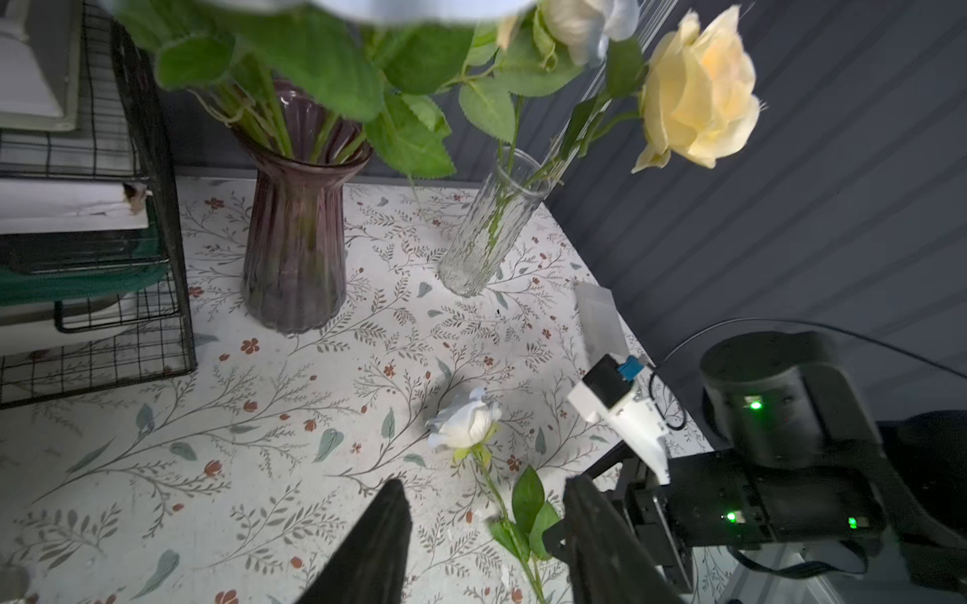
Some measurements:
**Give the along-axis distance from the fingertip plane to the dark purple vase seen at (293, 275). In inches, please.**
Roughly 9.2 in.

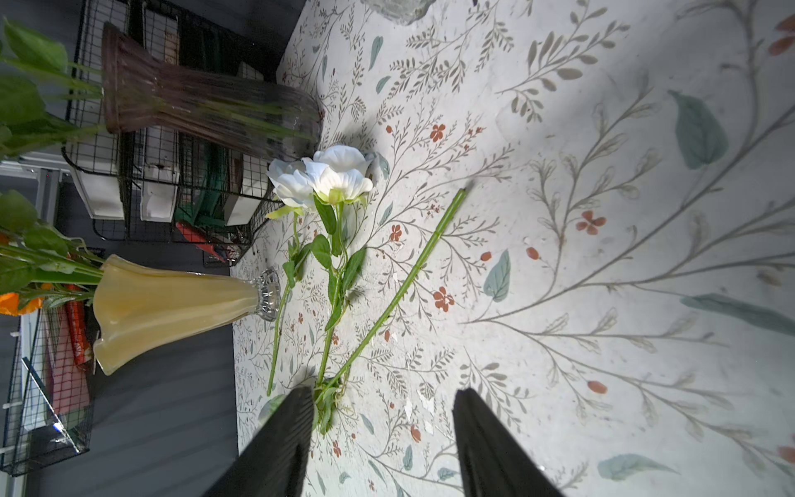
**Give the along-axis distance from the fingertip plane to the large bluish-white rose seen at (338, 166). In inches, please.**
Roughly 8.2 in.

